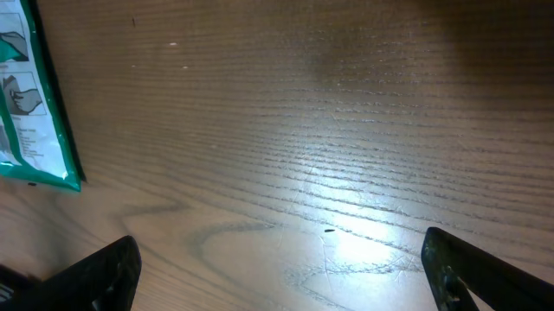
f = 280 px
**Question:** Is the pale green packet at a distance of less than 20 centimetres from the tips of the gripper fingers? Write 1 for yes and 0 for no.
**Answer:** 0

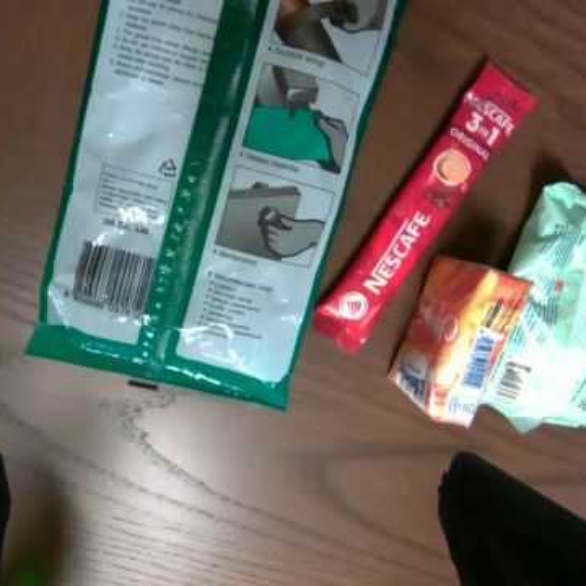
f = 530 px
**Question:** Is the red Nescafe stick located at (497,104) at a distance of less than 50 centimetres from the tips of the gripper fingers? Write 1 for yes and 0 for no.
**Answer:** 1

